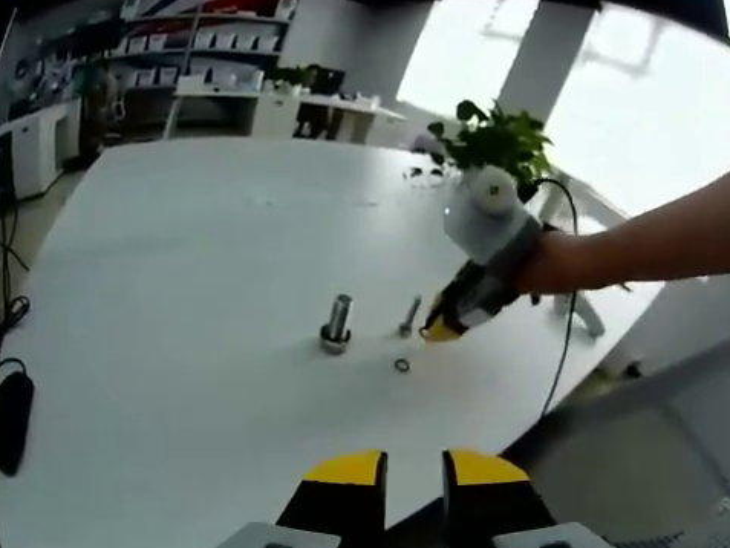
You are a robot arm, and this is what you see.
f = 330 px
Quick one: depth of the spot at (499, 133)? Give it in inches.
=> 36 inches
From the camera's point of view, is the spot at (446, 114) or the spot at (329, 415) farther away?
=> The spot at (446, 114)
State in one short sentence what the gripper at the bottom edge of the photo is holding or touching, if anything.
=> It isn't holding or touching anything.
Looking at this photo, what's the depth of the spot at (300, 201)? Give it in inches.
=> 26 inches
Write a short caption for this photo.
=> Handheld gripper reaching toward metal hardware on a white table
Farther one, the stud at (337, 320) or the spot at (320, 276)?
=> The spot at (320, 276)
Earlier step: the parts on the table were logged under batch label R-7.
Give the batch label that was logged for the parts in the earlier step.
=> R-7
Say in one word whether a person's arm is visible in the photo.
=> Yes
